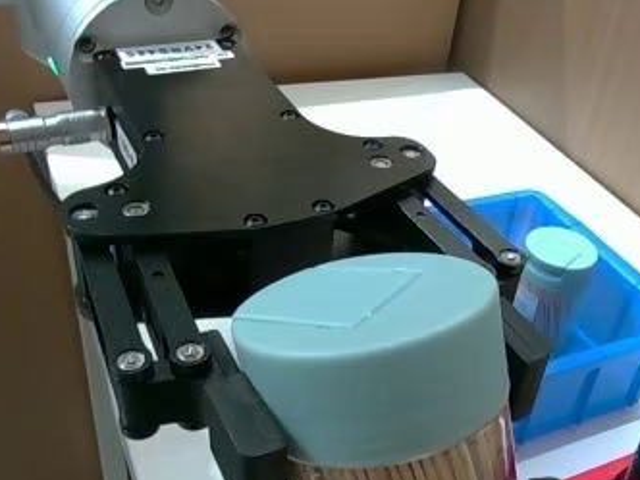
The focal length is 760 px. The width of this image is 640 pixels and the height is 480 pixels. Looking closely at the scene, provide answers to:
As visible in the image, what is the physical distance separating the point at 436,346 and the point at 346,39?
0.789 m

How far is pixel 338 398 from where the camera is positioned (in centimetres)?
13.7

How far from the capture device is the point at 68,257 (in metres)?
0.868

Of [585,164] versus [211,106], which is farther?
[585,164]

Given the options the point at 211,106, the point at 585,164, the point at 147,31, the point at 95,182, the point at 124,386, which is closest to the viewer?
the point at 124,386

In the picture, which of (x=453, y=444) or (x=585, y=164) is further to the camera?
(x=585, y=164)

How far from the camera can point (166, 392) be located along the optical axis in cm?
13.6

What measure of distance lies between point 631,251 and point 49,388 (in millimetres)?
710

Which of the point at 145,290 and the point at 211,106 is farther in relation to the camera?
the point at 211,106

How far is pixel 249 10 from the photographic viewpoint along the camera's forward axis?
2.698ft

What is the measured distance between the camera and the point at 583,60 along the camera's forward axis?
29.37 inches

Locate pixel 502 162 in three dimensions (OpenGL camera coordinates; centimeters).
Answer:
(18.7, 7.9, -76.8)

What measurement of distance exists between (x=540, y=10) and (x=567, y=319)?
41.7cm

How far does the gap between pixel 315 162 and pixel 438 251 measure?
3.8cm

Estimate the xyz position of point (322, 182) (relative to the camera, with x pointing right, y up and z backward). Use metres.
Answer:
(0.001, 0.013, -0.176)

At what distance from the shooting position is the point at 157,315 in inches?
5.68

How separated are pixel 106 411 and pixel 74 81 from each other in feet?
2.708

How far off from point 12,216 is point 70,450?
0.387 metres

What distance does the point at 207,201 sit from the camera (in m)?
0.167

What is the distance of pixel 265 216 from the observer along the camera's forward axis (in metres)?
0.163

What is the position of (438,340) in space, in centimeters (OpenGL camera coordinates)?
(2.2, -1.8, -13.6)

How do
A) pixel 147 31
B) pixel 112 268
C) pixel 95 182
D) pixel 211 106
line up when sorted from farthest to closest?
pixel 95 182 → pixel 147 31 → pixel 211 106 → pixel 112 268

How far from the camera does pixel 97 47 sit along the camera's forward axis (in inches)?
8.93
